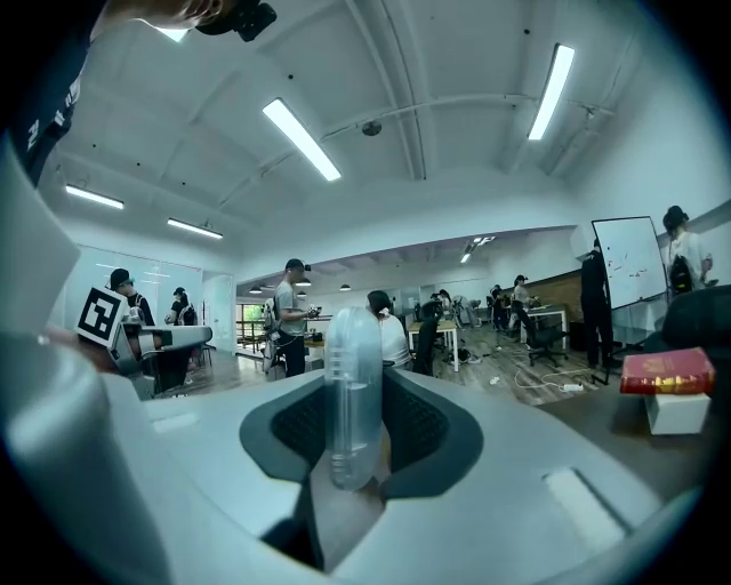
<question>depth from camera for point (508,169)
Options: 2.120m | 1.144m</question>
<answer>2.120m</answer>
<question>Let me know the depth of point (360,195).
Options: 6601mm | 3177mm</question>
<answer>3177mm</answer>
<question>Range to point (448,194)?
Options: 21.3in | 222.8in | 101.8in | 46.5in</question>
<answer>101.8in</answer>
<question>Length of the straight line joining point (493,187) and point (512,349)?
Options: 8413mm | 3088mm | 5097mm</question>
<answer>3088mm</answer>
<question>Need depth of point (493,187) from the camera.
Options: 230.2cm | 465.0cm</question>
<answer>230.2cm</answer>
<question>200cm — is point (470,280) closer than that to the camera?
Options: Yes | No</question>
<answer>No</answer>
